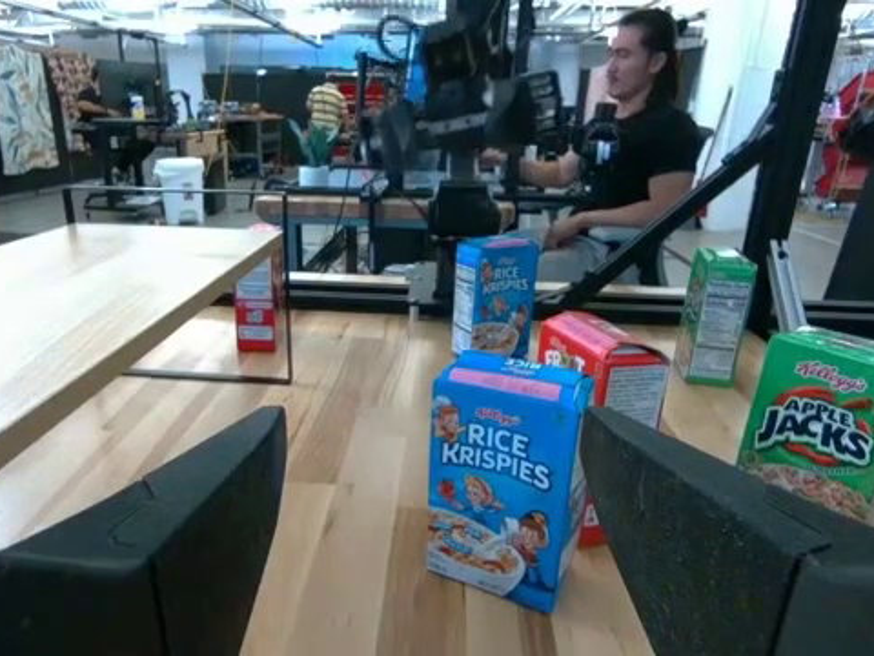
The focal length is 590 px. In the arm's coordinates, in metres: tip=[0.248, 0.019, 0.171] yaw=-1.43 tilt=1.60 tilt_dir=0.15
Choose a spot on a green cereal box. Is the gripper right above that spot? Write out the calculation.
Green cereal box: pixel (843, 398)
Going straight down, the gripper lands: below the picture
Offset right in the picture: about 0.248 m
Offset up in the picture: about 0.208 m
Picture right, in the arm's axes = (cos(yaw), sin(yaw)) = (cos(-1.43), sin(-1.43)) = (0.140, -0.990)
Picture up, in the arm's axes = (-sin(yaw), cos(yaw)) = (0.990, 0.140)
Move = offset right * picture right + offset up * picture up = 0.248 * (0.140, -0.990) + 0.208 * (0.990, 0.140) = (0.241, -0.216) m
Target = tip + move = (0.248, 0.019) + (0.241, -0.216) = (0.489, -0.197) m
Distance to move = sqrt(0.241^2 + (-0.216)^2) = 0.324 m
Lined up (within 0.02 m)? 0.324 >= 0.02, so no
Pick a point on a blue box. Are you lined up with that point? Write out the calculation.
Blue box: pixel (507, 483)
Going straight down, the gripper lands: below the picture
Offset right in the picture: about 0.048 m
Offset up in the picture: about 0.158 m
Picture right, in the arm's axes = (cos(yaw), sin(yaw)) = (cos(-1.43), sin(-1.43)) = (0.140, -0.990)
Picture up, in the arm's axes = (-sin(yaw), cos(yaw)) = (0.990, 0.140)
Move = offset right * picture right + offset up * picture up = 0.048 * (0.140, -0.990) + 0.158 * (0.990, 0.140) = (0.163, -0.025) m
Target = tip + move = (0.248, 0.019) + (0.163, -0.025) = (0.411, -0.006) m
Distance to move = sqrt(0.163^2 + (-0.025)^2) = 0.165 m
Lined up (within 0.02 m)? 0.165 >= 0.02, so no
